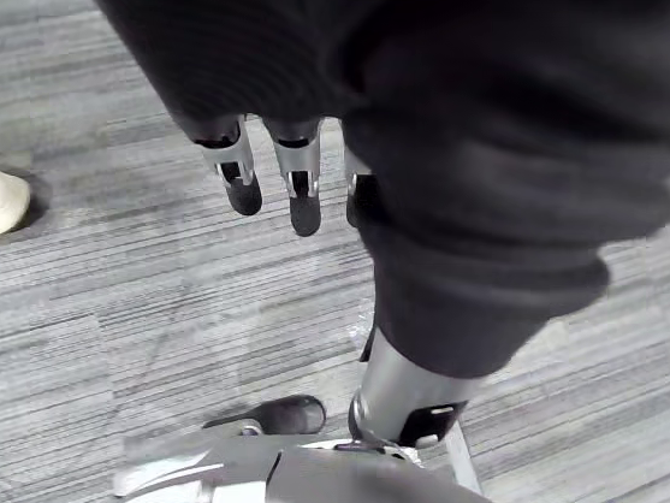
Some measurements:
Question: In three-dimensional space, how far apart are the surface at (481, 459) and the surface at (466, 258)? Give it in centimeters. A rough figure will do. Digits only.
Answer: 65

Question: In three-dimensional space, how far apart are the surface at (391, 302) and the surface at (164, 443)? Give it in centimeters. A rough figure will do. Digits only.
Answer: 58

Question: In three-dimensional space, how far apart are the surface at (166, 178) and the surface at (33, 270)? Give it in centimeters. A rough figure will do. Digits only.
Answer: 23

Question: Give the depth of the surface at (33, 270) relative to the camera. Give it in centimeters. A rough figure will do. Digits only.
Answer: 55

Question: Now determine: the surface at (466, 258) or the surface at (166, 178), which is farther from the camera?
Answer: surface at (166, 178)

